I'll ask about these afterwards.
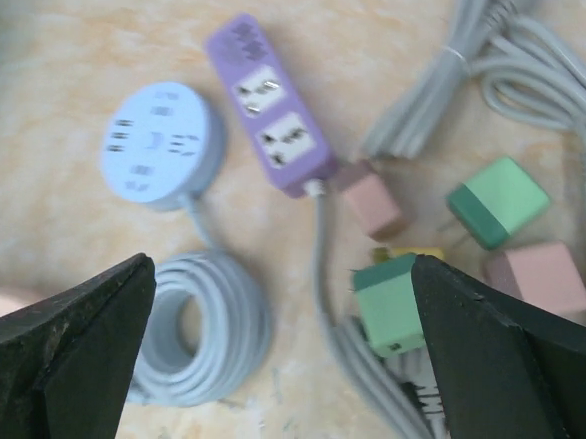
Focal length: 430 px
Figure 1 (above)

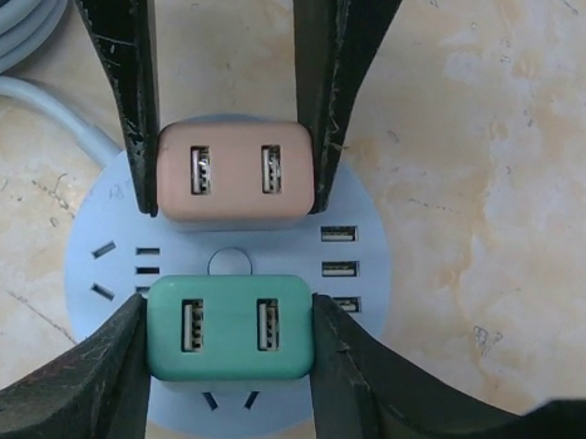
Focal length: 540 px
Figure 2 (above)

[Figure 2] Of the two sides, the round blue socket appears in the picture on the left.
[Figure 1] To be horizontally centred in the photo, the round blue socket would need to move right.
